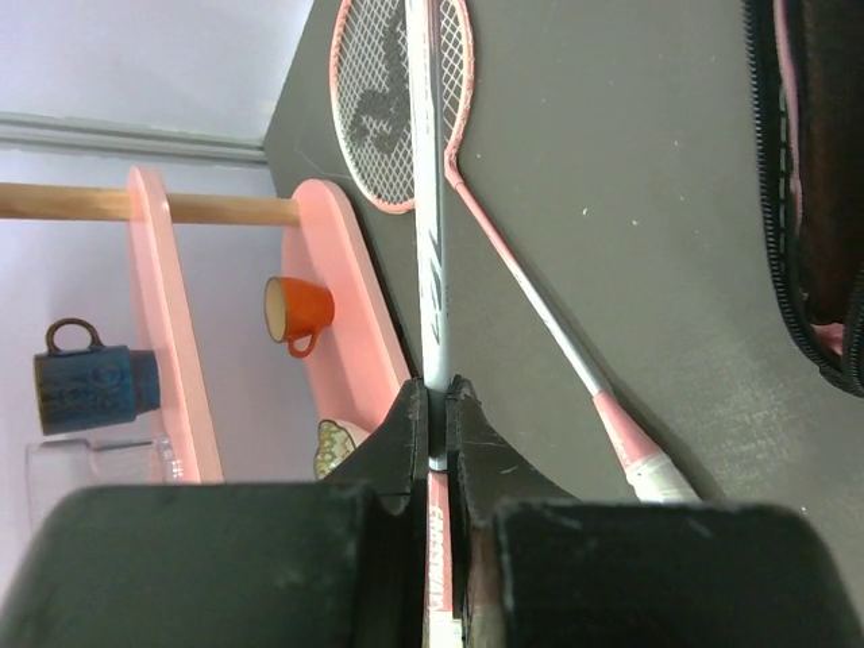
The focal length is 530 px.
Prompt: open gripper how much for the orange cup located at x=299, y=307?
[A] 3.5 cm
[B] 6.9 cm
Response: [B] 6.9 cm

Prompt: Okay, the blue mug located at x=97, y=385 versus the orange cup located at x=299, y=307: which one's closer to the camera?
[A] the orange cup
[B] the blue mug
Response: [B] the blue mug

